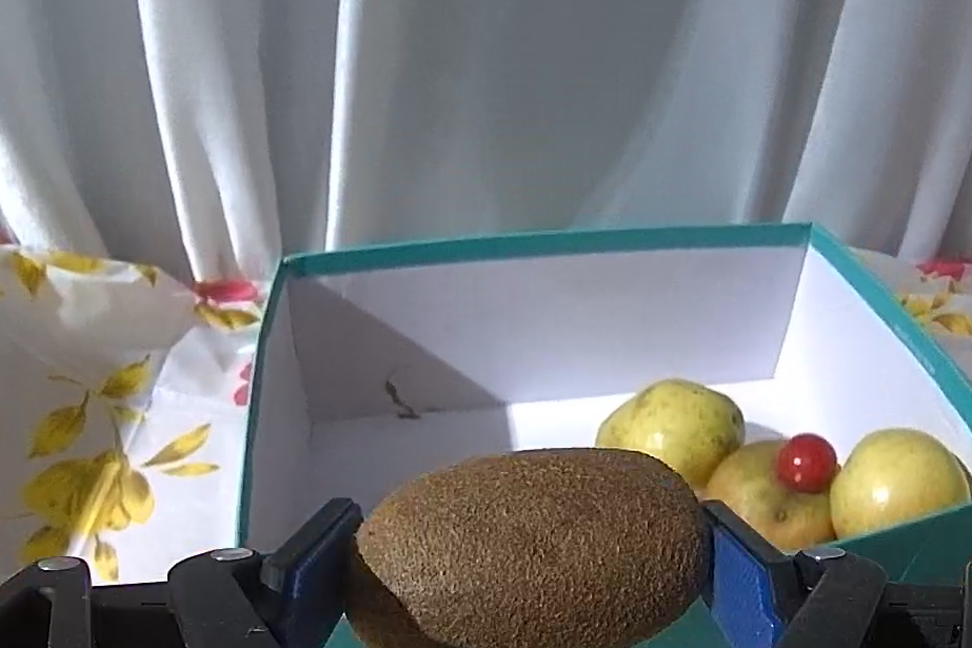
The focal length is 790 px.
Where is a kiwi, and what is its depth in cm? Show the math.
Location: (518, 563)
Opposite edges: (347, 589), (708, 538)
Span in pixels = √((708 - 347)² + (589 - 538)²) = 365 px
Real span ≈ 6.0 cm
Depth = focal length · real span / span in pixels = 790 · 6.0 / 365 = 13.0 cm
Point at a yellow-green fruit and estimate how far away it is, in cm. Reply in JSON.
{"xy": [898, 473], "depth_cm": 27.2}
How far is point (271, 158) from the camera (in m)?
0.485
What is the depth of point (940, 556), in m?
0.254
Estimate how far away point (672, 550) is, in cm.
12.4
